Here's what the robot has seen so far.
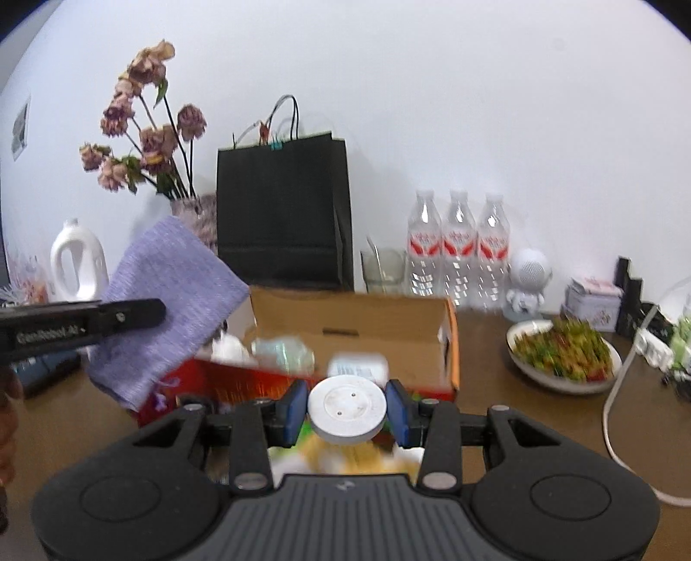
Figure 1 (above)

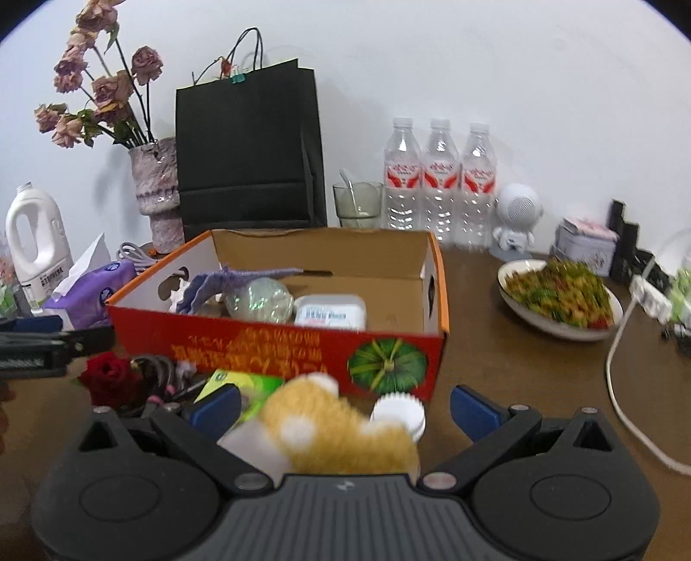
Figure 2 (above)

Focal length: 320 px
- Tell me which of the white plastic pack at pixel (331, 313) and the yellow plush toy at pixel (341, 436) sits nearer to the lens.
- The yellow plush toy
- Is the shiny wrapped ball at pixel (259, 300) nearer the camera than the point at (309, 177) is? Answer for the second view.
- Yes
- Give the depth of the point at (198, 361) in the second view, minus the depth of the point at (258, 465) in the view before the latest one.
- 0.213 m
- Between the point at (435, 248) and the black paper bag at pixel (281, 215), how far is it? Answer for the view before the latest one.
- 0.282 m
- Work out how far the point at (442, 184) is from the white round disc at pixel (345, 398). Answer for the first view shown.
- 0.546 m
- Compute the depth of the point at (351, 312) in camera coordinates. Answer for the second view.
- 0.286 m
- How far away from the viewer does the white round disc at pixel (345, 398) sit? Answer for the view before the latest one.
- 0.118 m
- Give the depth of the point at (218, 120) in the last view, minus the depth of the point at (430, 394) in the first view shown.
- 0.189 m
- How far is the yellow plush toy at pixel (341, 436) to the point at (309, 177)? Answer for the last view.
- 0.426 m
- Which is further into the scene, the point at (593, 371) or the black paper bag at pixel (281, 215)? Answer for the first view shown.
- The black paper bag at pixel (281, 215)
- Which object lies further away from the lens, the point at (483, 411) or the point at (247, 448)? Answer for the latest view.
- The point at (247, 448)
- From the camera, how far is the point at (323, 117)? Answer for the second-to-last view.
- 0.567 m
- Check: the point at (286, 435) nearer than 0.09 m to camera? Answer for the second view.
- No
